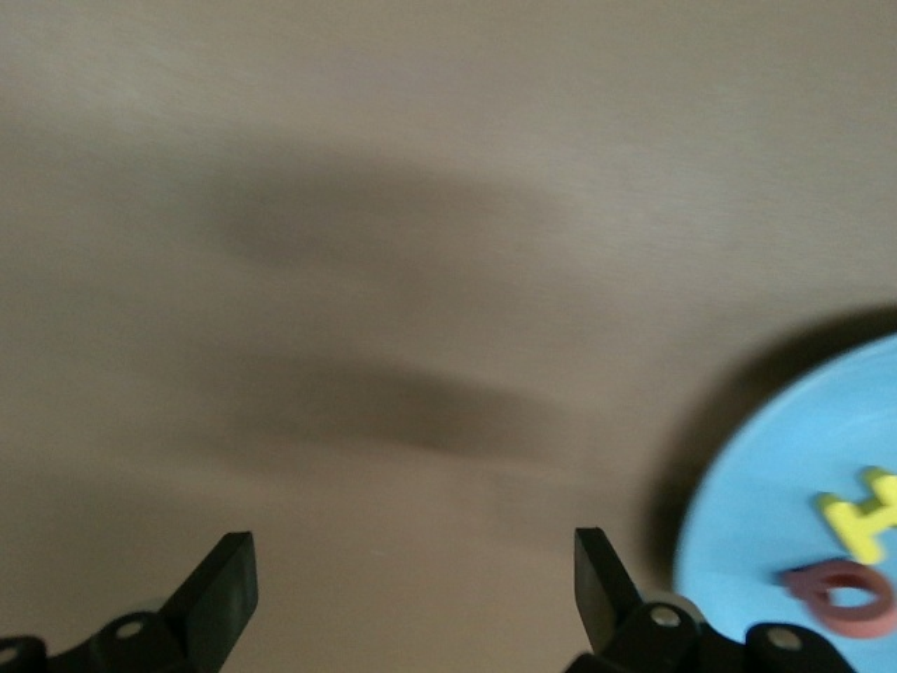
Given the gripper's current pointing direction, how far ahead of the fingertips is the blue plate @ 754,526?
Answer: ~0.054 m.
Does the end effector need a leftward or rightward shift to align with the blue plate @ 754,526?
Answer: Right.
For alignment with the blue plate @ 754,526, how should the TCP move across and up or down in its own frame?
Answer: Right 0.136 m, then down 0.024 m.
